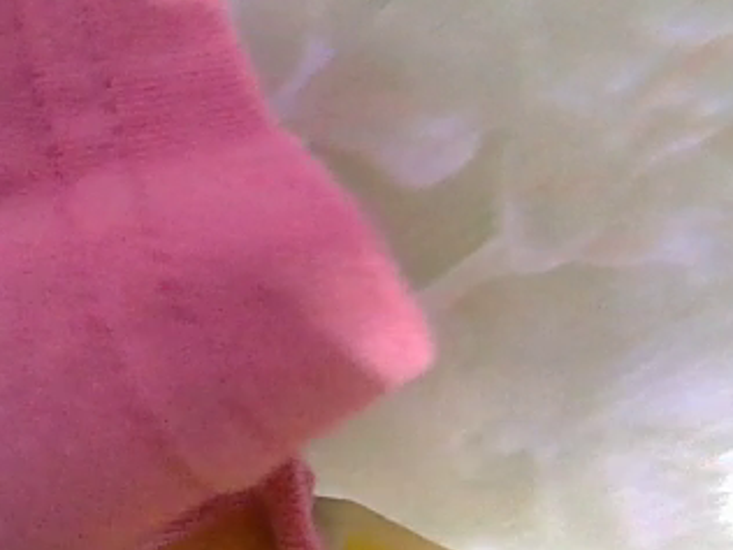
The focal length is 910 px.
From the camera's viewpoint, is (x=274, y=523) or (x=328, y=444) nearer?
(x=274, y=523)

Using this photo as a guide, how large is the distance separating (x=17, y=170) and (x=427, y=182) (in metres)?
0.053

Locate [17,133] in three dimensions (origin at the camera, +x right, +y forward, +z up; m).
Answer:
(-0.045, 0.112, 0.018)

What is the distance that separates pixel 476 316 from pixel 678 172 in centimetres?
3.0

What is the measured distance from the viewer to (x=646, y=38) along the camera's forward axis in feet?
0.361

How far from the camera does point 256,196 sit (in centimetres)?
11.1

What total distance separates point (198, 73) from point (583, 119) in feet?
0.157

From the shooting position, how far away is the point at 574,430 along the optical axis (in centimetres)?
11.8

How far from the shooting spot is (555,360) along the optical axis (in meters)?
0.116

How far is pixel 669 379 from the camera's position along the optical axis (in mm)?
116

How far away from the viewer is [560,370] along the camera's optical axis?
0.117 meters

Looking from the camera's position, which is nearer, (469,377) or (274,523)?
(274,523)

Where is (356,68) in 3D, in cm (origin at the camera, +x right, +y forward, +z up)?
(-0.1, 11.2, 2.6)

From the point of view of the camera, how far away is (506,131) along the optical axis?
11.2cm

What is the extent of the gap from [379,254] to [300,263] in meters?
0.010

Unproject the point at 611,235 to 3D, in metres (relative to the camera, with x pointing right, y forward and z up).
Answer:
(0.030, 0.114, 0.005)

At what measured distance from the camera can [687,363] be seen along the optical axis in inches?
4.57

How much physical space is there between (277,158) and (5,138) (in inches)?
1.40

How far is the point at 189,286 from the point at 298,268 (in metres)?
0.014

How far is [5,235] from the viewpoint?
0.112 metres
